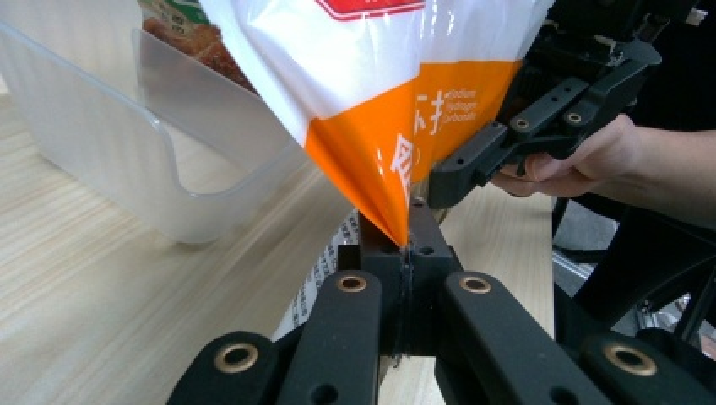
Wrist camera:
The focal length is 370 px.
[request] depth of the spot at pixel (151, 253)
Round it. Use a full sentence.
[reply] As far as I can tell, the spot at pixel (151, 253) is 20 cm from the camera.
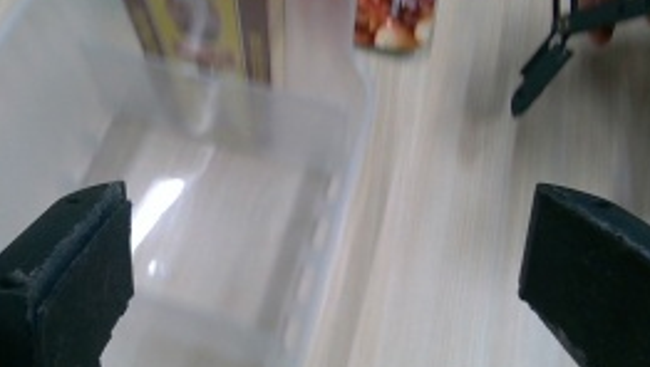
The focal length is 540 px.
[request] depth of the spot at pixel (142, 28)
Round it. Use a full sentence.
[reply] As far as I can tell, the spot at pixel (142, 28) is 22 cm from the camera.
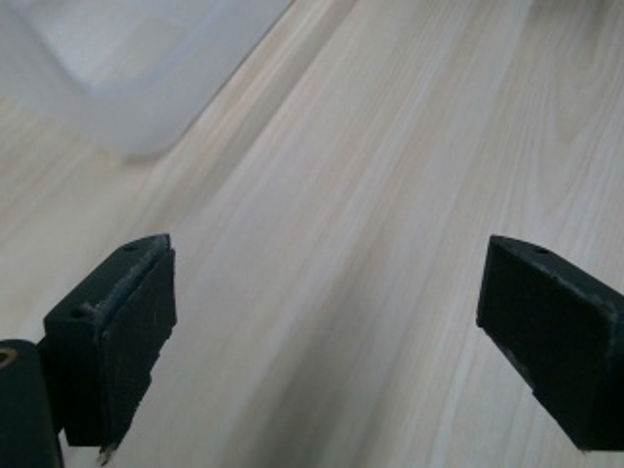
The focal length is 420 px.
[request] depth of the spot at pixel (552, 45)
Round it. Use a full sentence.
[reply] As far as I can tell, the spot at pixel (552, 45) is 24 cm from the camera.
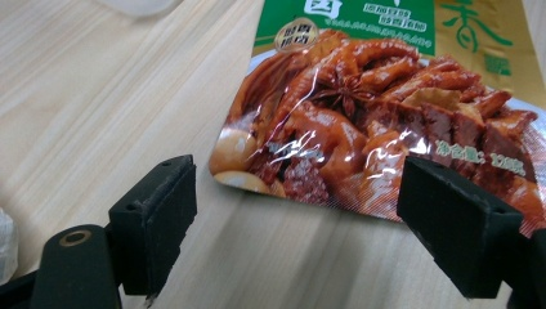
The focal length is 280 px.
[request] depth of the spot at pixel (469, 147)
Round it. Use a full sentence.
[reply] As far as I can tell, the spot at pixel (469, 147) is 13 cm from the camera.
